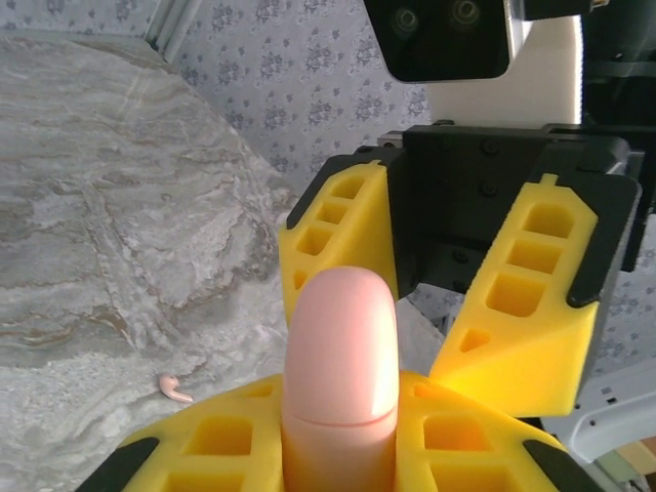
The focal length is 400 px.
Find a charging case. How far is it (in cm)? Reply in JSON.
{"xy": [340, 379], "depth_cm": 6.2}
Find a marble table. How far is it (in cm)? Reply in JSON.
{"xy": [92, 206], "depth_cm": 40.1}
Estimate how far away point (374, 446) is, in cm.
6.2
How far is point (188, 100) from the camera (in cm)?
63.3
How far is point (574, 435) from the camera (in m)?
0.368
